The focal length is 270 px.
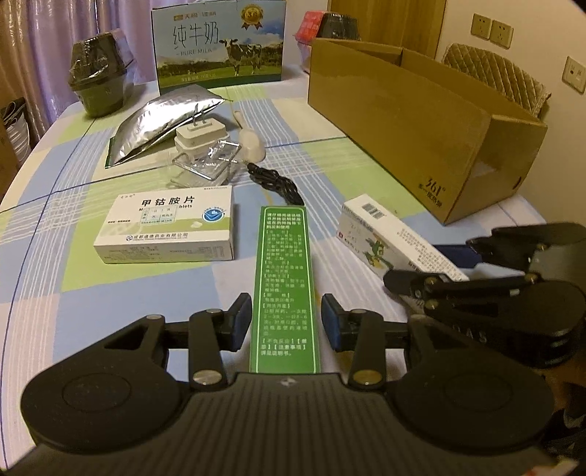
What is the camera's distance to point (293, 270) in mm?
145

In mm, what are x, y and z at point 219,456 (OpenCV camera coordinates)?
(-12, 41, 37)

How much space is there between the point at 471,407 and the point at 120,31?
2.240 ft

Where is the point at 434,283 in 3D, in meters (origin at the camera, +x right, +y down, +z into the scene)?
(0.085, 0.029, 0.141)

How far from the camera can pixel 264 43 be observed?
0.462m

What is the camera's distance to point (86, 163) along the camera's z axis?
12.06 inches

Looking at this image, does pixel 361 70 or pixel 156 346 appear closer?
pixel 156 346

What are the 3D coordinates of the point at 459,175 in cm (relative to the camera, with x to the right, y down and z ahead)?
(15.7, -5.4, 21.2)

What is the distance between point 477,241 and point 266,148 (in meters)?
0.268

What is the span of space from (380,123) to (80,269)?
353 millimetres

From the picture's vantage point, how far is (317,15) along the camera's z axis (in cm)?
45.9

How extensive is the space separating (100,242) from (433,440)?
235mm

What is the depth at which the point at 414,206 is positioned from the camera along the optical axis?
0.271 m

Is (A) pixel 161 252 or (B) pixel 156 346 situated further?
(A) pixel 161 252

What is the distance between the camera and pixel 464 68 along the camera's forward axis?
639 mm

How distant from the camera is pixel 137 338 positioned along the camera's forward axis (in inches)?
3.19

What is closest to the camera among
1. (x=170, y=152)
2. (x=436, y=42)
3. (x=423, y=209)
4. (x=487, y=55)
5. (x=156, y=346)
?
(x=156, y=346)

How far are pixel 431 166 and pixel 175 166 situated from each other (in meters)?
0.286

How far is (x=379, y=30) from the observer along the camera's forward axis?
652mm

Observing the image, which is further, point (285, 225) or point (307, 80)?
point (307, 80)

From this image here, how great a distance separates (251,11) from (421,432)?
0.602 metres

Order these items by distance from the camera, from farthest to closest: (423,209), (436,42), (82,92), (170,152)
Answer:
(436,42) > (82,92) > (170,152) > (423,209)

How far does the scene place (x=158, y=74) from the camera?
432mm
